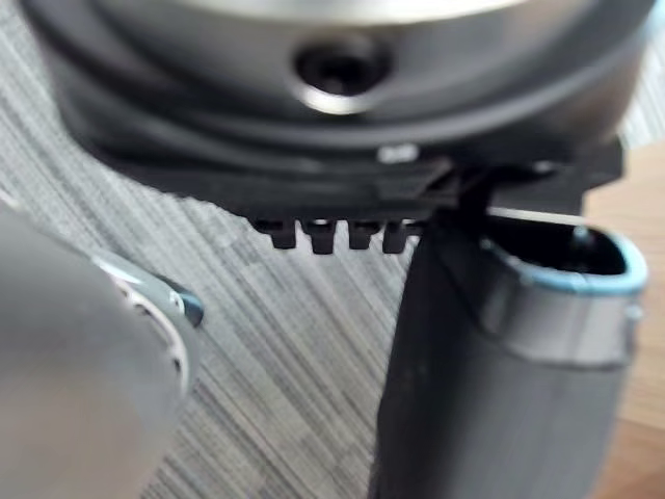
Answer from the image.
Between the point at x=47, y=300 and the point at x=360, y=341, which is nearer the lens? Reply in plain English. The point at x=47, y=300 is closer.
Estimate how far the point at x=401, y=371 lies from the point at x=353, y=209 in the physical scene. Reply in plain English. approx 38mm
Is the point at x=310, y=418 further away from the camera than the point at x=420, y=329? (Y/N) Y.
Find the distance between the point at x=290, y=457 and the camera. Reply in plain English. 594mm.
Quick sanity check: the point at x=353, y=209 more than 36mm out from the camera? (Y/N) Y.
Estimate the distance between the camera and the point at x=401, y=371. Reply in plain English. Around 66mm.
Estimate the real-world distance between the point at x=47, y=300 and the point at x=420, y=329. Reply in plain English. The distance is about 134mm.
